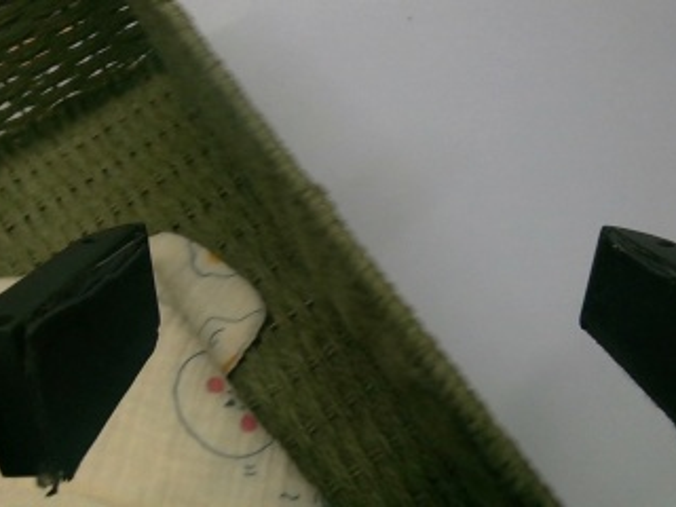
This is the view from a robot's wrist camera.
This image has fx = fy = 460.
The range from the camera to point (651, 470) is 19.8 cm.
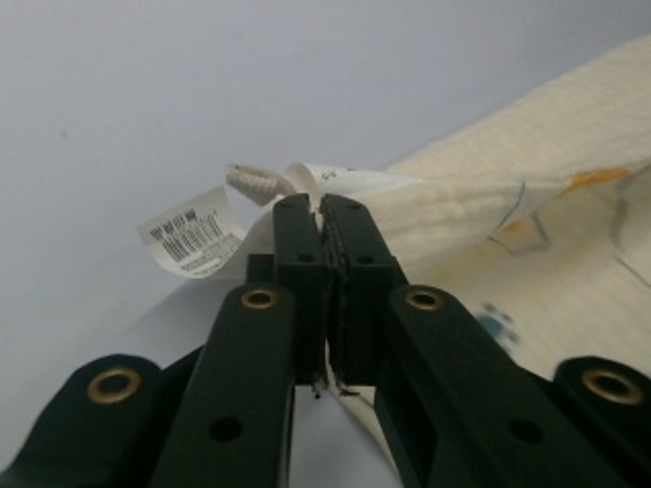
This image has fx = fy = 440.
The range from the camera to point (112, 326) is 13.4 cm.
